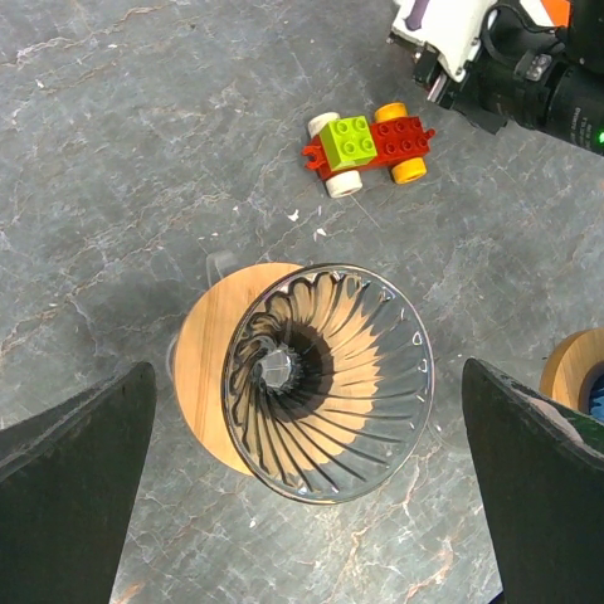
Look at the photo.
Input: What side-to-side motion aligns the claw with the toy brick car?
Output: 3.4 centimetres to the right.
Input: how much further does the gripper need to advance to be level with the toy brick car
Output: Roughly 26.1 centimetres.
